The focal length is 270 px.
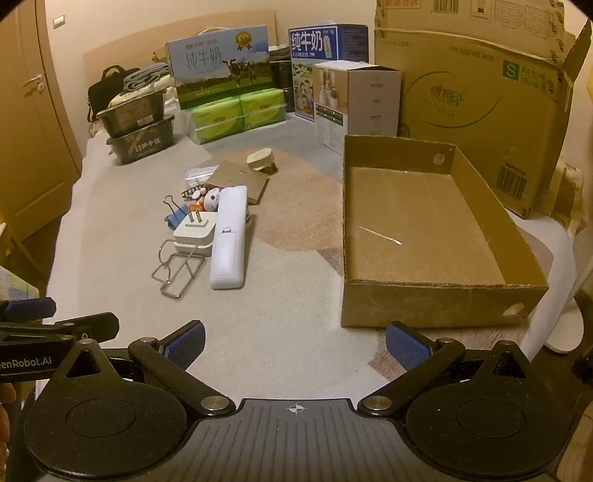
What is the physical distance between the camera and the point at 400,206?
38.8 centimetres

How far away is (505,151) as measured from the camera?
33.2cm

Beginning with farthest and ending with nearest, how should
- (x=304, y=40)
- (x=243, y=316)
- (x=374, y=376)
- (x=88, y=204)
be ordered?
(x=304, y=40)
(x=88, y=204)
(x=243, y=316)
(x=374, y=376)

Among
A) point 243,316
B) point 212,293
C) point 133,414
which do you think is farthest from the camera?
point 212,293

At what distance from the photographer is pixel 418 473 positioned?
35 millimetres

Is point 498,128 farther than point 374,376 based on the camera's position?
Yes

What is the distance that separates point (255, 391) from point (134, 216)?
377mm

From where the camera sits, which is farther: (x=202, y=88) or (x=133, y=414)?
(x=202, y=88)

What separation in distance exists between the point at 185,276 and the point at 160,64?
1.31 m

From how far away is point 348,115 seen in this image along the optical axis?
0.45 meters

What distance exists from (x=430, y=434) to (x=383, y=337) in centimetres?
21.3

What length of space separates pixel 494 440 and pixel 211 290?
29.7 cm

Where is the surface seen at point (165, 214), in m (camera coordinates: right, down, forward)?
(-0.216, -0.070, 0.420)

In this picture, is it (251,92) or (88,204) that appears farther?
(251,92)

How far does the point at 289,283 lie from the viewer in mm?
301

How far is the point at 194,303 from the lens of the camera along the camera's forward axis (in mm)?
288

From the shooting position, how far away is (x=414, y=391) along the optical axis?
0.06 meters

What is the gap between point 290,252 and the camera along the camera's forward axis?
1.100ft

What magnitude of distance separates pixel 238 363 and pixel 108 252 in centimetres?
29.2

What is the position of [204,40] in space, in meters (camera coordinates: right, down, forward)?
(-0.231, -0.545, 0.511)

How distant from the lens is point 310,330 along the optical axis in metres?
0.26

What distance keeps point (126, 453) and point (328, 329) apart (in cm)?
23.4

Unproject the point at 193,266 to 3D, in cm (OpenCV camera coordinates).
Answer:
(-12.7, 1.2, 33.0)
